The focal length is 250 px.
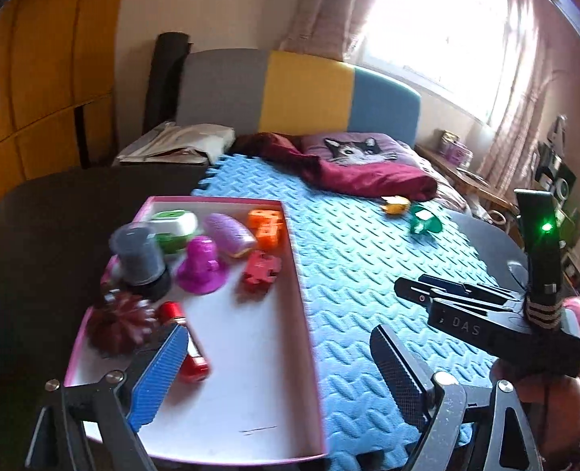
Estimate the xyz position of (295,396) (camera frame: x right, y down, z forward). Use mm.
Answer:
(5, 124, 163)

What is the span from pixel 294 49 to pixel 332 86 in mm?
308

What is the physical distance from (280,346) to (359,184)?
36.8 cm

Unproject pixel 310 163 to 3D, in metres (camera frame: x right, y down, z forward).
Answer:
(0.042, -0.150, 0.496)

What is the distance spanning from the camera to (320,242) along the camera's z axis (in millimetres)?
331

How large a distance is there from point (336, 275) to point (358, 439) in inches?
7.26

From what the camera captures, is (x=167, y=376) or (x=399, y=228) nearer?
(x=167, y=376)

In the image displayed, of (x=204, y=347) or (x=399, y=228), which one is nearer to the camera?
(x=204, y=347)

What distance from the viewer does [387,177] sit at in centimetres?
48.8

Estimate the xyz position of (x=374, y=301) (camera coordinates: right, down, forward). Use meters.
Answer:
(0.097, 0.074, 0.261)

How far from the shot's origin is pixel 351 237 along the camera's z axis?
1.163 feet

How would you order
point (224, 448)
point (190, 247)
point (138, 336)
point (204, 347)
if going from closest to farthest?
point (224, 448), point (138, 336), point (204, 347), point (190, 247)

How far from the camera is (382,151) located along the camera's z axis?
82.4cm

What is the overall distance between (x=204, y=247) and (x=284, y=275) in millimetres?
90

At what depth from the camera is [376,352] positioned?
0.323 feet

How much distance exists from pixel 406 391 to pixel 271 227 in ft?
0.798

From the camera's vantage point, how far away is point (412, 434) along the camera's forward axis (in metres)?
0.141

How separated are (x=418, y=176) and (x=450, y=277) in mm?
246

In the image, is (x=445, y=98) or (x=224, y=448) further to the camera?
(x=445, y=98)

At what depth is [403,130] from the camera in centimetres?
102.4

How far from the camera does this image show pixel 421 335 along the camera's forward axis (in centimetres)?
23.1

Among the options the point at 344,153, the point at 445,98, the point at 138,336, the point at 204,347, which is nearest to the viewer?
the point at 138,336

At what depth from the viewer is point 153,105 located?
91.0 centimetres
